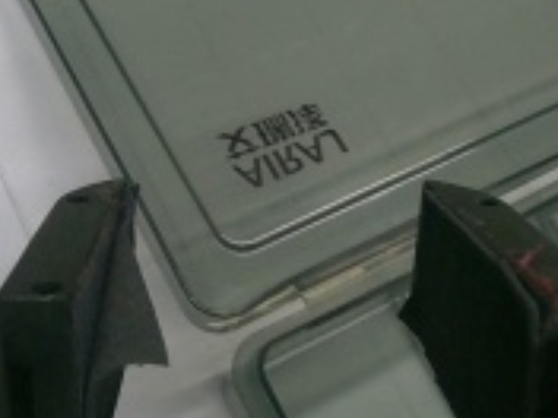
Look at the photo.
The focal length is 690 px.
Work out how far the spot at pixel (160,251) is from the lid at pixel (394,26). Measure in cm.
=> Approximately 9.3 centimetres
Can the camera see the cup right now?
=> No
